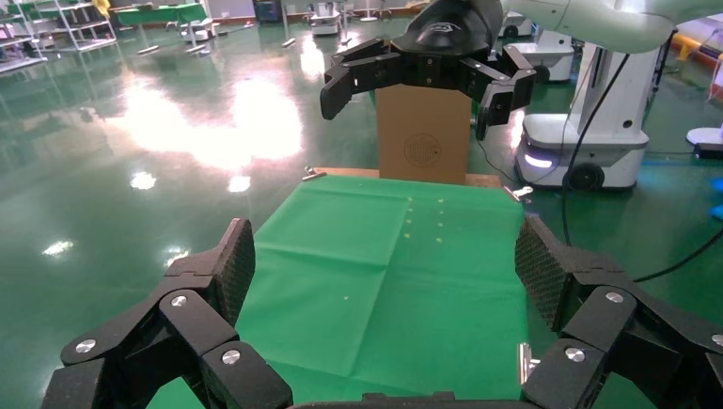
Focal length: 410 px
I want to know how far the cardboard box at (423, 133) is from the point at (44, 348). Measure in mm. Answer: 1913
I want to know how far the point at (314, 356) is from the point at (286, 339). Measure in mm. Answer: 64
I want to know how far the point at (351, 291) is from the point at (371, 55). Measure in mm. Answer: 544
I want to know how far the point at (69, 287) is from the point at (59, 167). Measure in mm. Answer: 1514
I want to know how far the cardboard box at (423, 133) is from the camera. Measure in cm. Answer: 190.6
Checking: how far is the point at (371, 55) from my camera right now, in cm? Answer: 34.5
